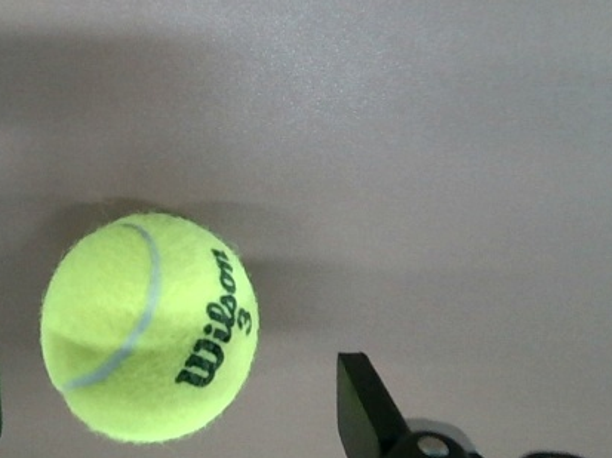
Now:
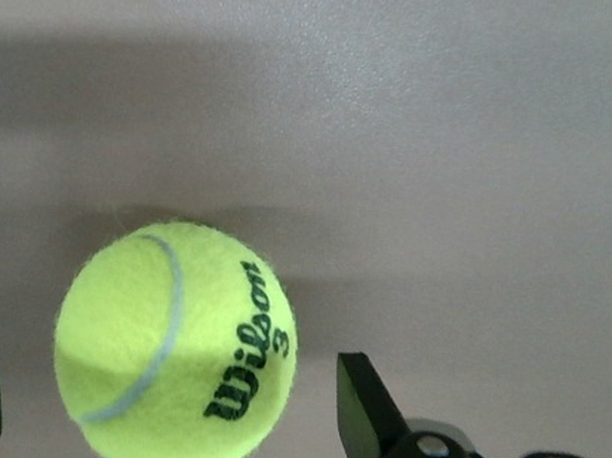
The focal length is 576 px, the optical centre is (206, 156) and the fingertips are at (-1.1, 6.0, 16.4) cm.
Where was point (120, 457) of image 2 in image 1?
[99, 419]
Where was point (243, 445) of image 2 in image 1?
[209, 410]
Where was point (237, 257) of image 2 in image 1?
[208, 245]
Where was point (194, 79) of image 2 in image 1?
[174, 83]
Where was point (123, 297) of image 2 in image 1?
[107, 277]
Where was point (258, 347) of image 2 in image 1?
[224, 324]
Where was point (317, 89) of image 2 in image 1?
[284, 98]
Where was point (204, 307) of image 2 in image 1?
[178, 288]
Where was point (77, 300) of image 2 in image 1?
[64, 279]
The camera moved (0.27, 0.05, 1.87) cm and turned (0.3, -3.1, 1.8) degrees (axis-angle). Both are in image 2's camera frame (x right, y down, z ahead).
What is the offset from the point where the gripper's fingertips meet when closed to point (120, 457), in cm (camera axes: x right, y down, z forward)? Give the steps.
In image 1: (99, 419)
Lens distortion: small
Without the rotation = (99, 419) rotated by (-0.3, 3.1, -1.8) degrees = (139, 423)
Shift in y = 423 − 457 = -34 px
Pixels from centre = 423 − 156 = 267 px
Depth = (focal length × move down − pixels from centre × move ahead) ÷ shift = (576 × 0.05 − 267 × 1.87) ÷ (-34) = (28.8 − 499.29) ÷ (-34) = -470.49 ÷ (-34) = 13.8 cm
Right of the camera = (x − centre x) × depth ÷ focal length = (120 − 206) × 13.8 ÷ 576 = -2.1 cm
Down from the camera = (y − centre y) × depth ÷ focal length = (457 − 156) × 13.8 ÷ 576 = 7.2 cm
From the fingertips = (right, down, depth) − fingertips = (-2.1, 7.2, 13.8) − (-1.1, 6.0, 16.4) = (-1.0, 1.2, -2.6) cm
Between the fingers? maybe
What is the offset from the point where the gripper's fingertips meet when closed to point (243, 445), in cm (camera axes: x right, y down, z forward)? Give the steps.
In image 1: (209, 410)
Lens distortion: small
Without the rotation = (209, 410) rotated by (-0.3, 3.1, -1.8) degrees = (248, 413)
Shift in y = 413 − 445 = -32 px
Pixels from centre = 413 − 156 = 257 px
Depth = (focal length × move down − pixels from centre × move ahead) ÷ shift = (576 × 0.05 − 257 × 1.87) ÷ (-32) = (28.8 − 480.59) ÷ (-32) = -451.79 ÷ (-32) = 14.1 cm
Right of the camera = (x − centre x) × depth ÷ focal length = (243 − 206) × 14.1 ÷ 576 = 0.9 cm
Down from the camera = (y − centre y) × depth ÷ focal length = (445 − 156) × 14.1 ÷ 576 = 7.1 cm
From the fingertips = (right, down, depth) − fingertips = (0.9, 7.1, 14.1) − (-1.1, 6.0, 16.4) = (2.0, 1.1, -2.3) cm
Between the fingers? yes
